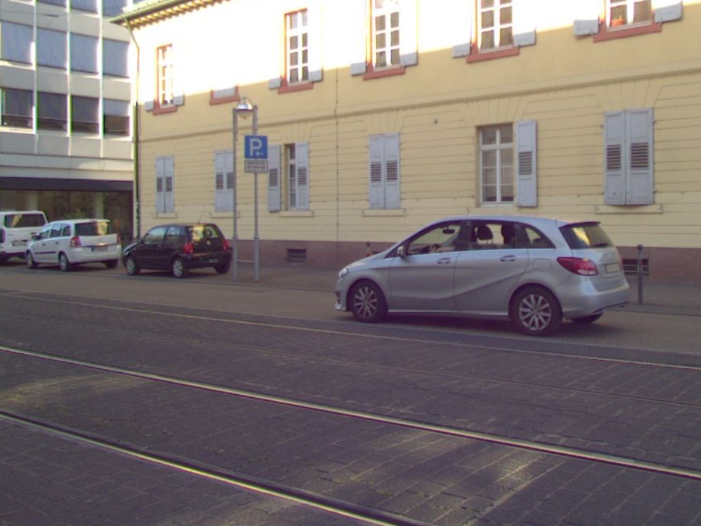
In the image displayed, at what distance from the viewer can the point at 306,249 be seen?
75.5 feet

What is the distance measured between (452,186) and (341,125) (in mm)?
4345

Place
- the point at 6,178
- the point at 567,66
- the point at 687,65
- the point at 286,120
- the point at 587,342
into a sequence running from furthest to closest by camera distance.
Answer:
the point at 6,178 > the point at 286,120 > the point at 567,66 > the point at 687,65 > the point at 587,342

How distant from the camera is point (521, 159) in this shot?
701 inches

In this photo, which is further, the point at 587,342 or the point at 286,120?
the point at 286,120

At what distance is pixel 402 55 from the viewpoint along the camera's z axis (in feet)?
79.5

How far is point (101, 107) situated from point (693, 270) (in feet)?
113

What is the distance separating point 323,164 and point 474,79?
18.5 ft

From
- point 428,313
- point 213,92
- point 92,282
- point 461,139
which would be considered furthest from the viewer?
point 213,92

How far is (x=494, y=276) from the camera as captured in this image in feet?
31.9

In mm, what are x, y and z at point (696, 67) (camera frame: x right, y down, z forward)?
(7117, -3899, 14929)

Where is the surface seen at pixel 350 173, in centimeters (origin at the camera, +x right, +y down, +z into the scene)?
(3, -250, 2170)

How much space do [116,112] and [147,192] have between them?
15461 millimetres

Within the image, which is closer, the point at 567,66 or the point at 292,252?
the point at 567,66

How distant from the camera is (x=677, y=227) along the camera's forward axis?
15487mm

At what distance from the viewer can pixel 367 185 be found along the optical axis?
21277 millimetres

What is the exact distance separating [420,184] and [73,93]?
2715 cm

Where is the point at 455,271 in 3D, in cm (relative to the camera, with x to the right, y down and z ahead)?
(142, 11, 1012)

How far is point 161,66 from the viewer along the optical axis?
2800cm

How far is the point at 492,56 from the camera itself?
59.7 ft

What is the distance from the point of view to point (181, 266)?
20.6 m

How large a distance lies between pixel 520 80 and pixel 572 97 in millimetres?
1426

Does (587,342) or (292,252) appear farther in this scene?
(292,252)
